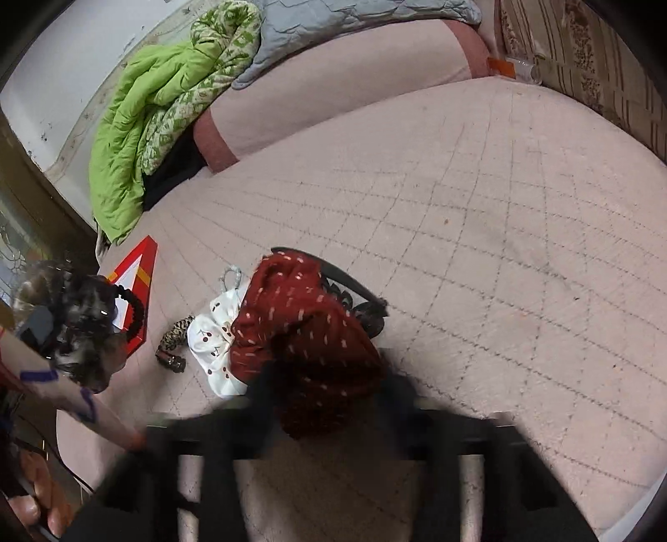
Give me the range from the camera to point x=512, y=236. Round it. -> 16 centimetres
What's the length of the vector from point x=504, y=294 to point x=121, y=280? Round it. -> 62 centimetres
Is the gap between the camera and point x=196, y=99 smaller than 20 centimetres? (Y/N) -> N
